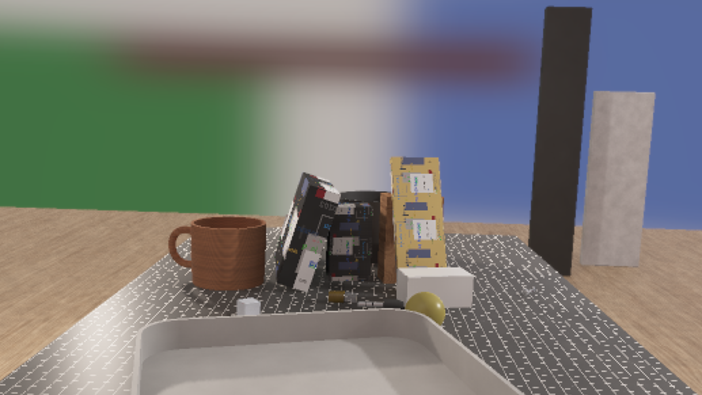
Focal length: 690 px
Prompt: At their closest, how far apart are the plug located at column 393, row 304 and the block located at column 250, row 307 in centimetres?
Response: about 11.6 cm

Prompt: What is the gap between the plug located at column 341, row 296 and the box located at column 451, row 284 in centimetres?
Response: about 5.1 cm

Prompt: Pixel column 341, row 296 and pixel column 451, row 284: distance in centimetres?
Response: about 13.1 cm

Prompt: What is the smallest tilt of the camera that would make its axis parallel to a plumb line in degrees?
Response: about 82°

